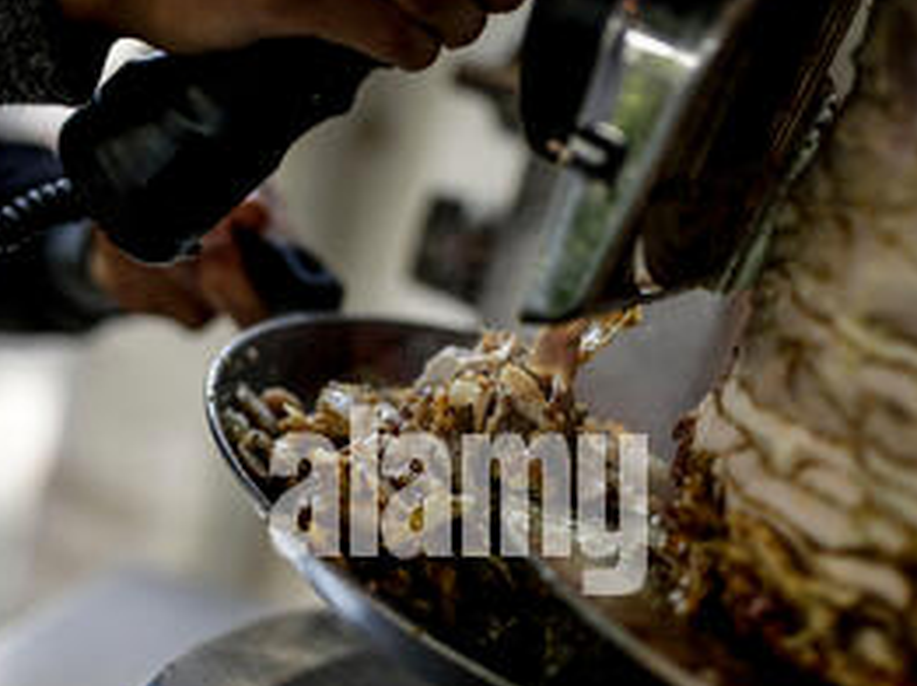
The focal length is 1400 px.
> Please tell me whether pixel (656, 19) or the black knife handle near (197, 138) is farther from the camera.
The black knife handle near (197, 138).
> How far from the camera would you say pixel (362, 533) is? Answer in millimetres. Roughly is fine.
Around 575 millimeters.
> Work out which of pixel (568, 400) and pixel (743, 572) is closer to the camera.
Pixel (743, 572).
